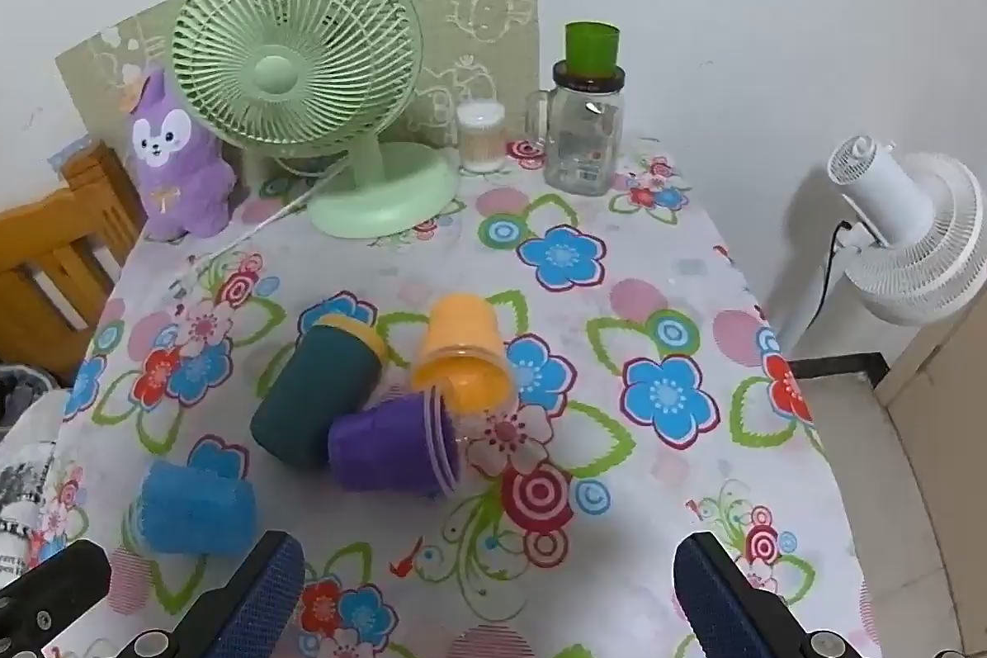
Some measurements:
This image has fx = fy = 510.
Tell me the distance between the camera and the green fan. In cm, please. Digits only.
28.0
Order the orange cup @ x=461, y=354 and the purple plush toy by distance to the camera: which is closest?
orange cup
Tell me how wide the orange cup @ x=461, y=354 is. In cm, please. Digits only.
6.2
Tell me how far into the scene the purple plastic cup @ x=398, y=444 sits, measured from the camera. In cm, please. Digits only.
30.2
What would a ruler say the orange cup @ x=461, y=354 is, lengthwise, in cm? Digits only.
8.8
